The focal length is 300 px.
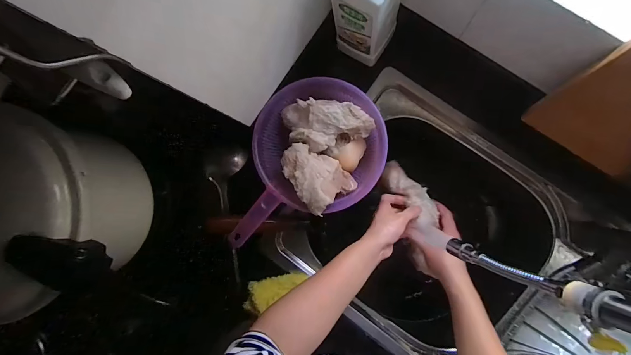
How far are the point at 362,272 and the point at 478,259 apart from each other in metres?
0.154

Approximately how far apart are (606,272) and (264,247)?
1.686ft

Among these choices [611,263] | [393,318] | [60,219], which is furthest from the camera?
[393,318]

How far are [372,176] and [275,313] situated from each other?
239 millimetres

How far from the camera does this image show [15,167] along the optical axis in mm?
379

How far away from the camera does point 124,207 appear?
41.9 cm

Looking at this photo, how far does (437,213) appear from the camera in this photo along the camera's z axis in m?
0.506

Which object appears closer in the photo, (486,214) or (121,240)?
(121,240)

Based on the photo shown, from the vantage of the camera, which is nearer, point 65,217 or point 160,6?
point 65,217

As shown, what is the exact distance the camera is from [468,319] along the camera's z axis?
1.391 ft

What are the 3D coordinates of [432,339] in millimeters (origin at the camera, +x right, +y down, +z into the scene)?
(217, 301, 559)

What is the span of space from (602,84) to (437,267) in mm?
307

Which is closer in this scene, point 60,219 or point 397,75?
point 60,219

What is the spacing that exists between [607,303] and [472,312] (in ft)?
0.702

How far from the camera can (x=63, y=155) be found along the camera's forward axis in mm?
342

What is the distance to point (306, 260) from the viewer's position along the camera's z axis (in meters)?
0.570

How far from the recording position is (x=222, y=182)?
528mm

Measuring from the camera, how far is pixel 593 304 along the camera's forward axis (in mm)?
234

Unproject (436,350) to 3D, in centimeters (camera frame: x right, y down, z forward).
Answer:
(21.2, 30.4, 52.8)

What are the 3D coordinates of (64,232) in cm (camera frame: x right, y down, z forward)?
(-28.7, 6.3, 34.4)

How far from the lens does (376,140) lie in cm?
46.5

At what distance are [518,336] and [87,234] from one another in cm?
66.9

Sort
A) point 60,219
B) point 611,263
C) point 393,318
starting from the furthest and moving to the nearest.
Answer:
point 393,318, point 611,263, point 60,219
